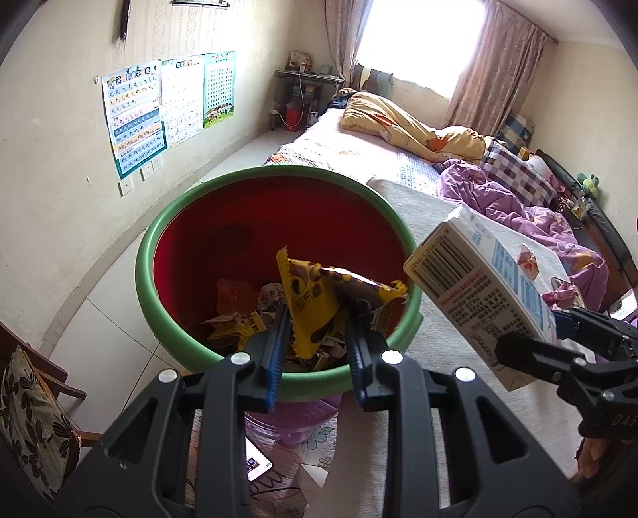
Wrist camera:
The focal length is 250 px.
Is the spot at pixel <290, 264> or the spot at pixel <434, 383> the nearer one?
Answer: the spot at pixel <434, 383>
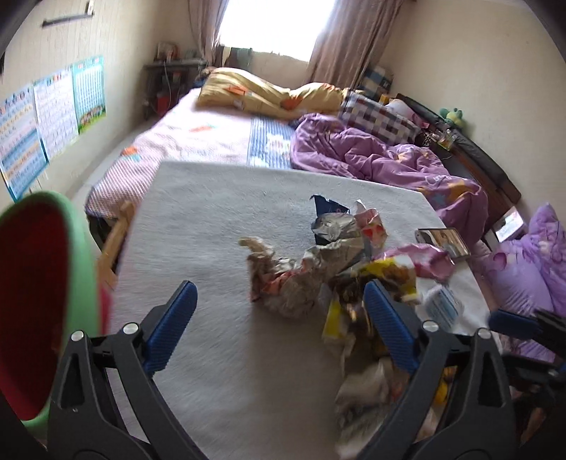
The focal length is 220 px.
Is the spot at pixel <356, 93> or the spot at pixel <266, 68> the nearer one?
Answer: the spot at pixel <356, 93>
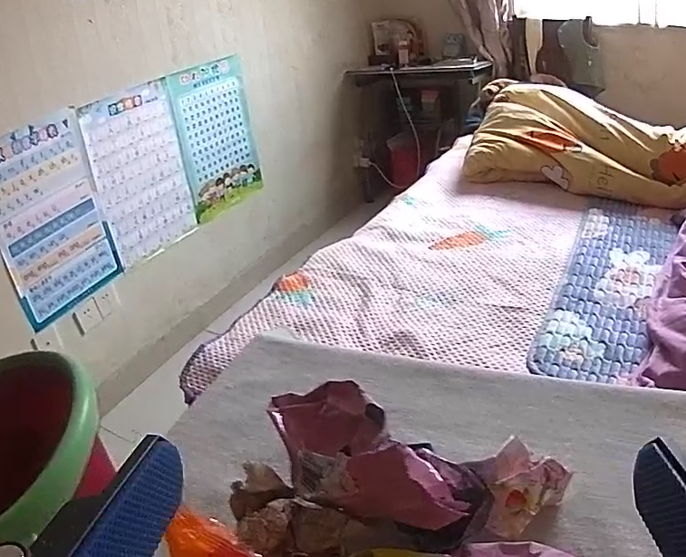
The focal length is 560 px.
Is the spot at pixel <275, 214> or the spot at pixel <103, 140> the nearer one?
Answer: the spot at pixel <103, 140>
